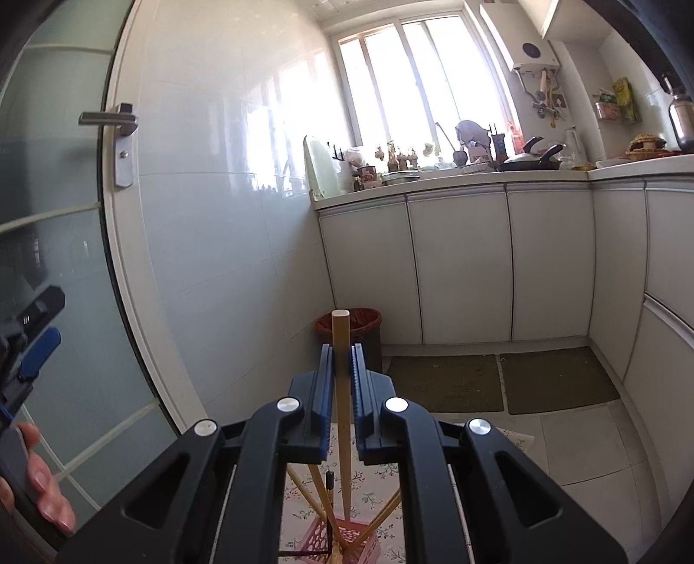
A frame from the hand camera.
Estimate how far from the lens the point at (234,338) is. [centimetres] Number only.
71.2
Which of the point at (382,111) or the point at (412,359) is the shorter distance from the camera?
point at (412,359)
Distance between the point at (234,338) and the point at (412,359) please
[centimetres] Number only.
81.8
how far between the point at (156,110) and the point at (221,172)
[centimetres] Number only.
28.8
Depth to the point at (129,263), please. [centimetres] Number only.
34.8
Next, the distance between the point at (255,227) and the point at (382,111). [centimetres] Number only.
131.2
